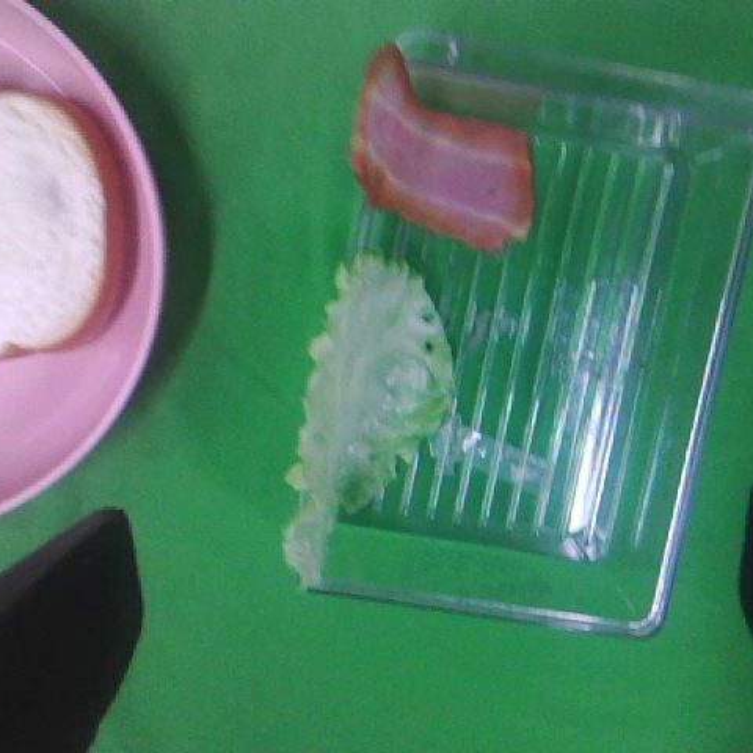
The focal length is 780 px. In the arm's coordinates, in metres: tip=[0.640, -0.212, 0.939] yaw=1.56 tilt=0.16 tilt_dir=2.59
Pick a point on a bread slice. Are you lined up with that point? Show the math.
Bread slice: pixel (16, 234)
Spot straight below the gripper: (379, 331)
Gap right in the picture ≈ -0.124 m
Gap up in the picture ≈ 0.033 m
Picture right, in the arm's axes = (cos(yaw), sin(yaw)) = (cos(1.56), sin(1.56)) = (0.011, 1.000)
Picture up, in the arm's axes = (-sin(yaw), cos(yaw)) = (-1.000, 0.011)
Move = gap right × picture right + gap up × picture up = -0.124 × (0.011, 1.000) + 0.033 × (-1.000, 0.011) = (-0.034, -0.124) m
New position = tip + move = (0.640, -0.212) + (-0.034, -0.124) = (0.606, -0.336) m
Distance to move = √((-0.034)² + (-0.124)²) = 0.129 m
Lined up (within 0.02 m)? 0.129 ≥ 0.02, so no
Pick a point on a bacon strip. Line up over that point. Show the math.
Bacon strip: pixel (452, 173)
Spot straight below the gripper: (379, 331)
Gap right in the picture ≈ 0.029 m
Gap up in the picture ≈ 0.055 m
Picture right, in the arm's axes = (cos(yaw), sin(yaw)) = (cos(1.56), sin(1.56)) = (0.011, 1.000)
Picture up, in the arm's axes = (-sin(yaw), cos(yaw)) = (-1.000, 0.011)
Move = gap right × picture right + gap up × picture up = 0.029 × (0.011, 1.000) + 0.055 × (-1.000, 0.011) = (-0.055, 0.030) m
New position = tip + move = (0.640, -0.212) + (-0.055, 0.030) = (0.585, -0.182) m
Distance to move = √((-0.055)² + 0.030²) = 0.063 m
Lined up already (within 0.02 m)? 0.063 ≥ 0.02, so no
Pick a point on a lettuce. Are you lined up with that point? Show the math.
Lettuce: pixel (380, 396)
Spot straight below the gripper: (379, 331)
Gap right in the picture ≈ 0.001 m
Gap up in the picture ≈ -0.029 m
Picture right, in the arm's axes = (cos(yaw), sin(yaw)) = (cos(1.56), sin(1.56)) = (0.011, 1.000)
Picture up, in the arm's axes = (-sin(yaw), cos(yaw)) = (-1.000, 0.011)
Move = gap right × picture right + gap up × picture up = 0.001 × (0.011, 1.000) + (-0.029) × (-1.000, 0.011) = (0.029, 0.001) m
New position = tip + move = (0.640, -0.212) + (0.029, 0.001) = (0.669, -0.211) m
Distance to move = √(0.029² + 0.001²) = 0.029 m
Lined up (within 0.02 m)? 0.029 ≥ 0.02, so no
